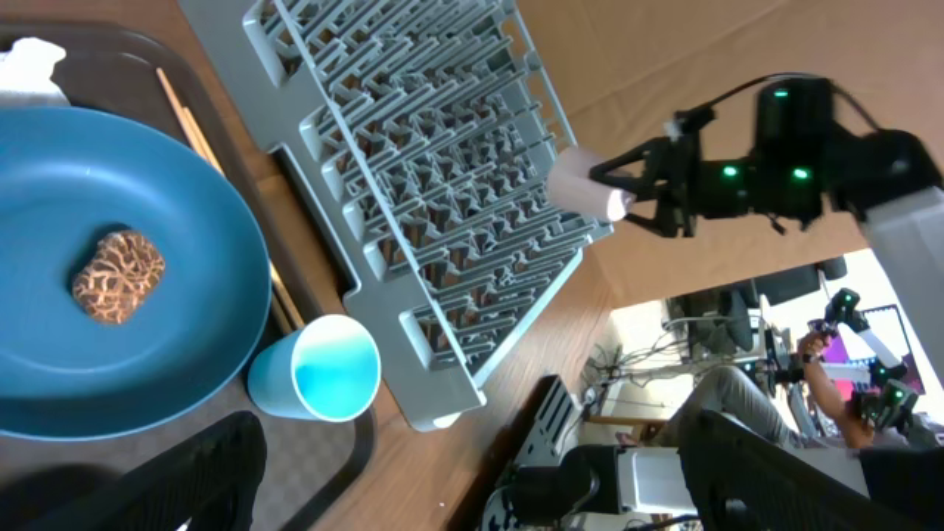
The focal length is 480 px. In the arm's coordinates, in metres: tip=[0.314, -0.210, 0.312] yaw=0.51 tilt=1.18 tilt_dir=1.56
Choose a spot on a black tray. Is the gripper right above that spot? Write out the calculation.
Black tray: pixel (106, 78)
Going straight down, the gripper lands at: (54, 481)
Error right in the image ≈ -0.060 m (as if seen from straight overhead; perspective puts the point's pixel right of the landing spot)
Error up in the image ≈ 0.271 m
Image right, in the arm's axes = (cos(yaw), sin(yaw)) = (cos(0.51), sin(0.51)) = (0.873, 0.488)
Image up, in the arm's axes = (-sin(yaw), cos(yaw)) = (-0.488, 0.873)
Move = error right × image right + error up × image up = -0.060 × (0.873, 0.488) + 0.271 × (-0.488, 0.873) = (-0.185, 0.207) m
New position = tip + move = (0.314, -0.210) + (-0.185, 0.207) = (0.129, -0.003) m
Length of the move = √((-0.185)² + 0.207²) = 0.278 m
Lined up (within 0.02 m)? 0.278 ≥ 0.02, so no
